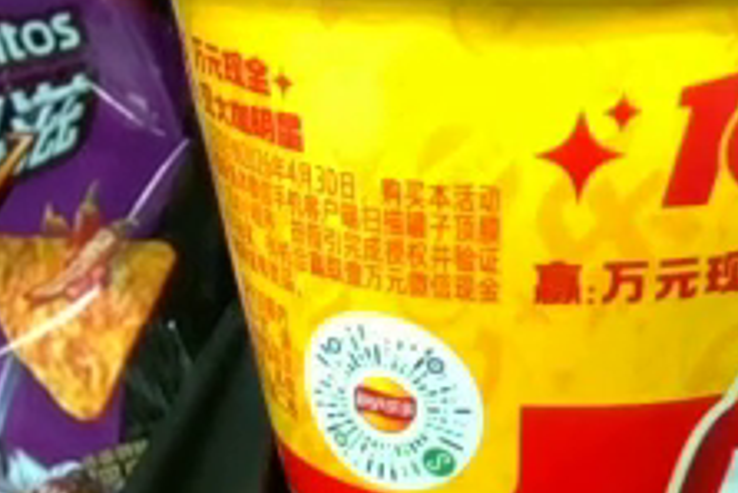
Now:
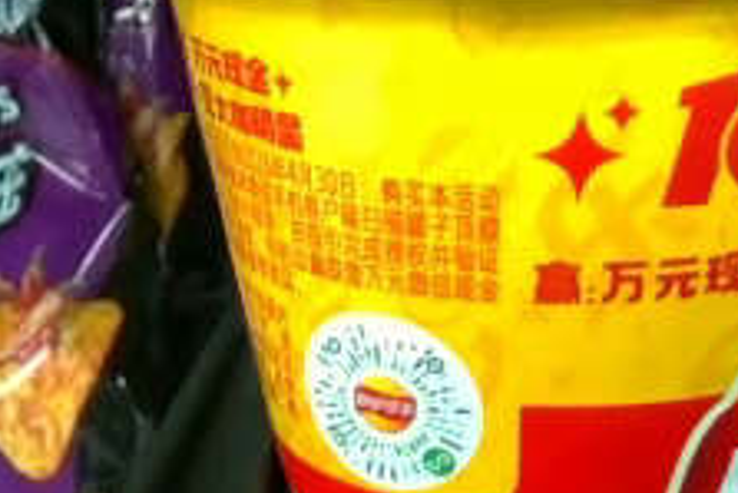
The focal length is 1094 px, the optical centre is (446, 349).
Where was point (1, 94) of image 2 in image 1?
[62, 21]
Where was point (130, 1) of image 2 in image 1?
out of view
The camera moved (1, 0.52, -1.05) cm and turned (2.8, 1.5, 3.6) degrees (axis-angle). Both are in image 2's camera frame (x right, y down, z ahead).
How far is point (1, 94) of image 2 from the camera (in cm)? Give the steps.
Match in image 1: (62, 21)
Lens distortion: small
With the camera's turn undone = (62, 21) rotated by (-2.8, -1.5, -3.6) degrees = (17, 101)
Disparity in x = 17 - 1 = 16 px
Pixels from centre = 17 - 446 = -429 px
Depth = (focal length * move right - pixels from centre * move ahead) / disparity = (1094 * 1 - (-429) * (-1.05)) / 16 = (1094 - 450.45) / 16 = 643.55 / 16 = 40.2 cm
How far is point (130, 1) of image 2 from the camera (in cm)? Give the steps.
Match in image 1: out of view, so can't triangulate
Depth by eye ≈ 43.4 cm
